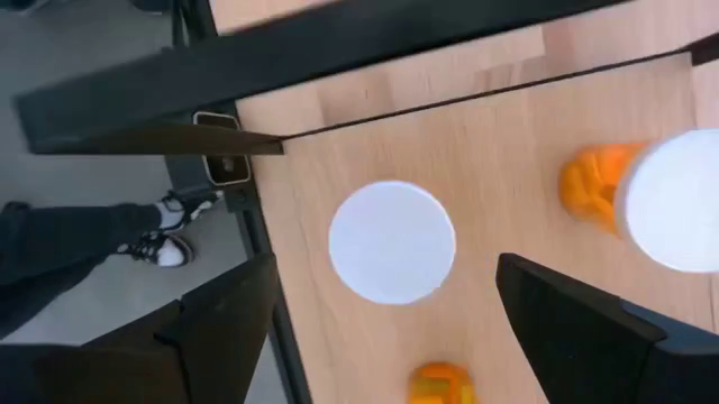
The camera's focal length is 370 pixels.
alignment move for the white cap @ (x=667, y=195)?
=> 8.3 cm right and 2.0 cm up
